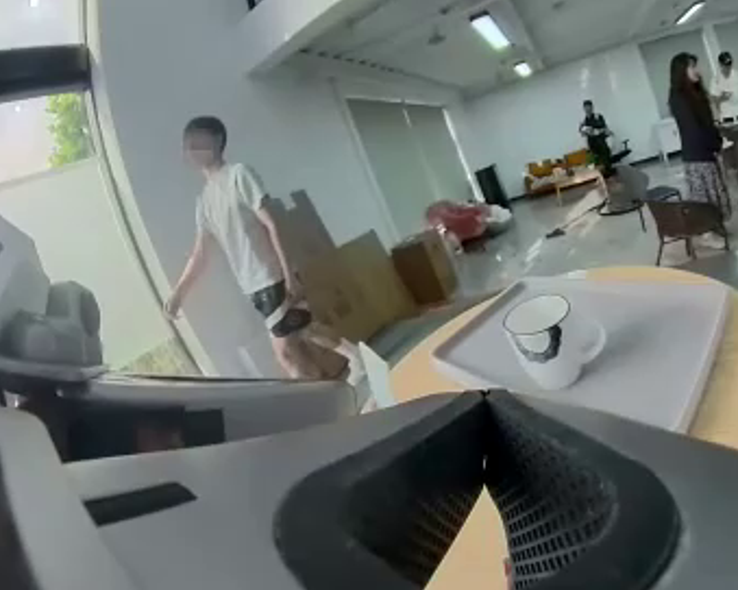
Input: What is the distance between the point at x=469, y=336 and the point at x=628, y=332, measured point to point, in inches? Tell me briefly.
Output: The Euclidean distance from the point at x=469, y=336 to the point at x=628, y=332 measures 10.2 in.
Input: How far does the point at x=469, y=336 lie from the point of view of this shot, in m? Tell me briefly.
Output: The camera is separated from the point at x=469, y=336 by 0.541 m.
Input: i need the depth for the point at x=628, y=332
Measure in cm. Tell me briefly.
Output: The camera is separated from the point at x=628, y=332 by 33.4 cm.
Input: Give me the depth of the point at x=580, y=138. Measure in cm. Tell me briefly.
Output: The distance between the lens and the point at x=580, y=138 is 406.6 cm.
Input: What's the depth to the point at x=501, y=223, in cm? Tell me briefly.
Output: The estimated depth of the point at x=501, y=223 from the camera is 456.7 cm.
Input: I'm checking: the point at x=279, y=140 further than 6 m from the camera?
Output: no
